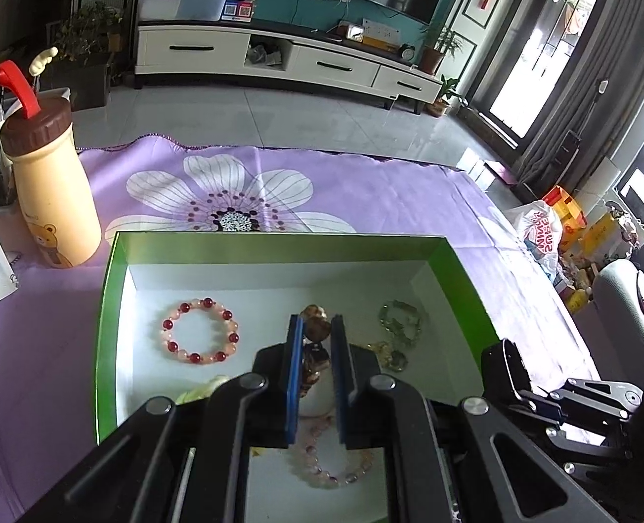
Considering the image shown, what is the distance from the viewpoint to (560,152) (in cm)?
143.7

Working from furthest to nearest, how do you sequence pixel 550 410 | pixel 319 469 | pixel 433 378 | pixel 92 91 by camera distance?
pixel 92 91 → pixel 433 378 → pixel 319 469 → pixel 550 410

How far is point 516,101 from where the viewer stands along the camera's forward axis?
6.835ft

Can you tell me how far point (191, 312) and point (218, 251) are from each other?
0.059 m

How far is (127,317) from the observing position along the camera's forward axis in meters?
0.182

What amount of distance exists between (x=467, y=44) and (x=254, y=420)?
283.3cm

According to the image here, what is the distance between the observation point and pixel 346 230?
1.124 ft

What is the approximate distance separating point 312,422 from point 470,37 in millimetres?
2814

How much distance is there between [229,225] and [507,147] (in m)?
2.632

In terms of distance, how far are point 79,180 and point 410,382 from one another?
32.3 cm

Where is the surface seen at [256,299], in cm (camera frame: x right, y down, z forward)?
(-5.5, 3.2, 24.8)

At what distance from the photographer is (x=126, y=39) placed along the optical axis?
1.006 metres

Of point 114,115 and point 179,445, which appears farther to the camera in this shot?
point 114,115

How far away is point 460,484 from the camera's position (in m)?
0.055

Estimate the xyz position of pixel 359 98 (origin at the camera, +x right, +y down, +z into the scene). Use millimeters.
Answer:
(255, -1093, 1823)

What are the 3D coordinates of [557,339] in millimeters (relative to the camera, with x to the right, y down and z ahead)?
(352, 121, 343)

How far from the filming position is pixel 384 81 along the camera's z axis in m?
1.709

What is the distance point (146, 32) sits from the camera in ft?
3.176

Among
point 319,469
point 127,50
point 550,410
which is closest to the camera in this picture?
point 550,410

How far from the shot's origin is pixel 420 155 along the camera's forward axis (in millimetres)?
1634

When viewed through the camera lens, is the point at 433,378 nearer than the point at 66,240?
No

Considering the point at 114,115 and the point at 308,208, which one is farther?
the point at 114,115

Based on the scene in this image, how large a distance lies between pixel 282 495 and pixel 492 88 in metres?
3.225
